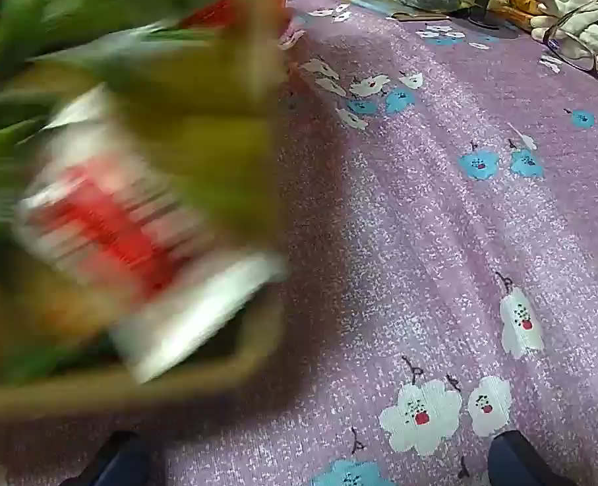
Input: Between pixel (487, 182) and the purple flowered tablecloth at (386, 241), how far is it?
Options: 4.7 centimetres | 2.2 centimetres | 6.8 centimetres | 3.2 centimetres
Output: 6.8 centimetres
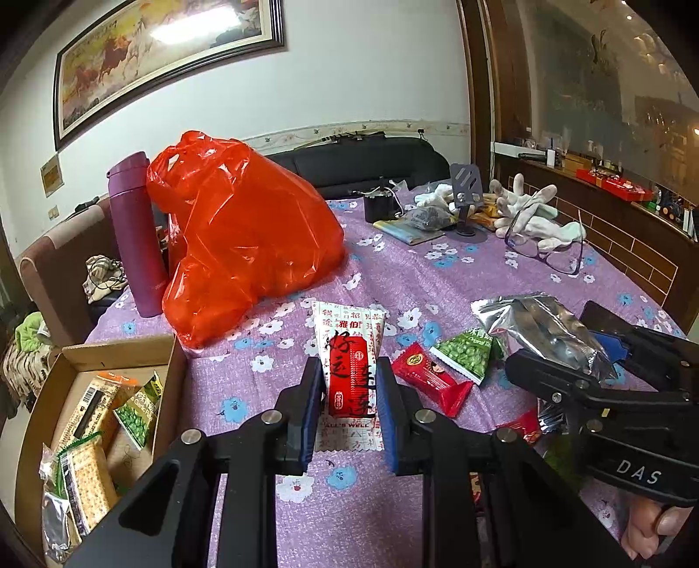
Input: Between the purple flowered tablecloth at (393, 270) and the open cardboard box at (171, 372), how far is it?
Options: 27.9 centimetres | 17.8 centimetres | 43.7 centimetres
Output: 27.9 centimetres
